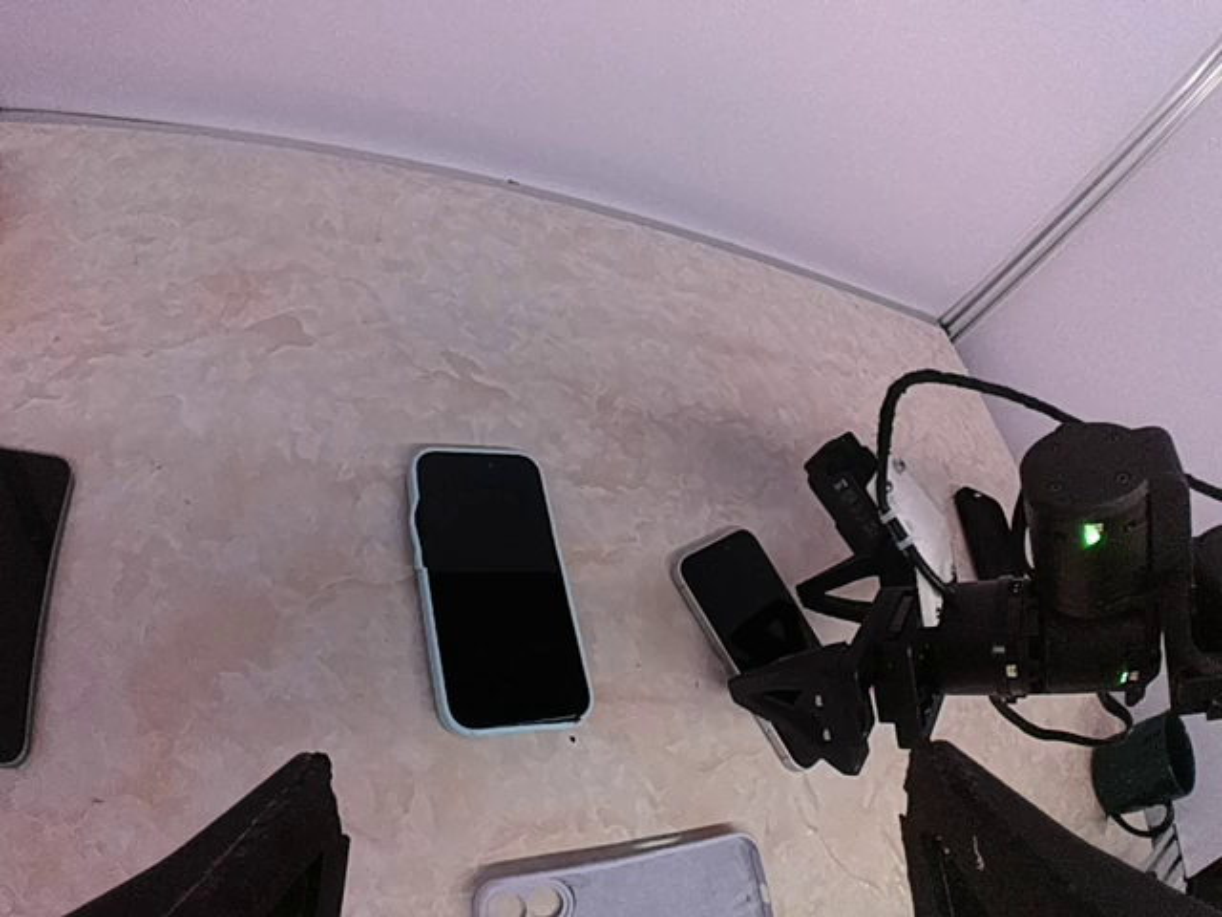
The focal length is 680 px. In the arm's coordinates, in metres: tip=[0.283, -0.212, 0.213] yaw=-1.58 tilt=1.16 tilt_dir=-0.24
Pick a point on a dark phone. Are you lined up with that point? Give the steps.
Dark phone: at (35, 482)
Spot straight below the gripper: (392, 848)
Error right in the picture ~ -0.200 m
Error up in the picture ~ 0.119 m
Picture right, in the arm's axes = (cos(yaw), sin(yaw)) = (cos(-1.58), sin(-1.58)) = (-0.009, -1.000)
Picture up, in the arm's axes = (-sin(yaw), cos(yaw)) = (1.000, -0.009)
Move = error right * picture right + error up * picture up = -0.200 * (-0.009, -1.000) + 0.119 * (1.000, -0.009) = (0.121, 0.199) m
Target = tip + move = (0.283, -0.212) + (0.121, 0.199) = (0.404, -0.013) m
Length of the move = sqrt(0.121**2 + 0.199**2) = 0.233 m
Lined up (within 0.02 m)? 0.233 >= 0.02, so no
